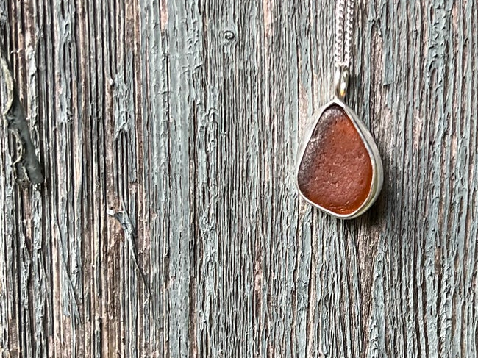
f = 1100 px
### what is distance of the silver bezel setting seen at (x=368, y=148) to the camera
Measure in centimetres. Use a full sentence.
The distance between the lens and the silver bezel setting seen at (x=368, y=148) is 17.0 cm.

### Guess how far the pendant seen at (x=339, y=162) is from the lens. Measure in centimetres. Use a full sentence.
The pendant seen at (x=339, y=162) appears at a camera distance of 17.0 cm.

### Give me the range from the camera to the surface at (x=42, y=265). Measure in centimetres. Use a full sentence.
Looking through the camera, the surface at (x=42, y=265) is about 17.4 cm away.

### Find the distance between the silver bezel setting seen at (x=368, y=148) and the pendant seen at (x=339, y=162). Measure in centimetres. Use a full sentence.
As the crow flies, the silver bezel setting seen at (x=368, y=148) to the pendant seen at (x=339, y=162) is 0.5 cm.

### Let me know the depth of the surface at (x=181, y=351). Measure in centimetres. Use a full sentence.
The camera is separated from the surface at (x=181, y=351) by 17.6 cm.

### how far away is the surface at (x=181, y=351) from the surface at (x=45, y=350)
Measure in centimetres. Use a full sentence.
Measured in 3D, the distance from the surface at (x=45, y=350) to the surface at (x=181, y=351) is 2.2 cm.

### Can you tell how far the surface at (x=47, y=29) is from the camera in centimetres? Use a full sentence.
The range from the camera to the surface at (x=47, y=29) is 17.1 cm.

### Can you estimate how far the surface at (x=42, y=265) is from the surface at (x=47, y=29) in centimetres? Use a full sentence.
Measured in 3D, the distance from the surface at (x=47, y=29) to the surface at (x=42, y=265) is 3.7 cm.

